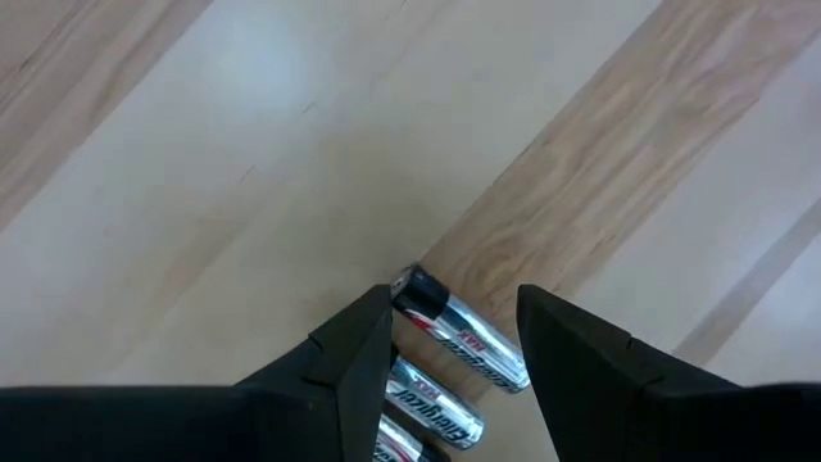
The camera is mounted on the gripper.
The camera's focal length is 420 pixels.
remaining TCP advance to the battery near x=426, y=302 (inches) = 0.3
